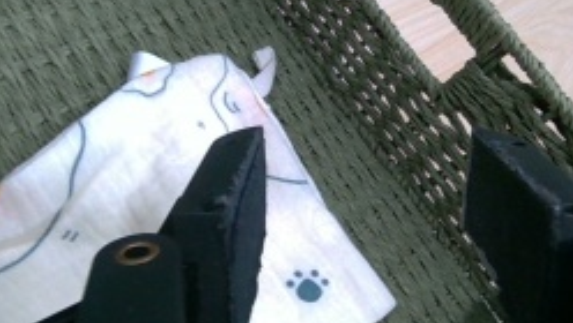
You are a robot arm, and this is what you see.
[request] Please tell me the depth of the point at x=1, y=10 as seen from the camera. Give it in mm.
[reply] ~246 millimeters
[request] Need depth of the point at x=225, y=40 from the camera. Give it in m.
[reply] ~0.273 meters
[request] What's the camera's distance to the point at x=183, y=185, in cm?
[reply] ~21.7 centimeters
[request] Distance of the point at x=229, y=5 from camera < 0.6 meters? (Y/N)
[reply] Y
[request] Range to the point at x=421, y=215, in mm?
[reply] ~267 millimeters
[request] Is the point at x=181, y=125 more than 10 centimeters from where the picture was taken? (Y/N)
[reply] Y
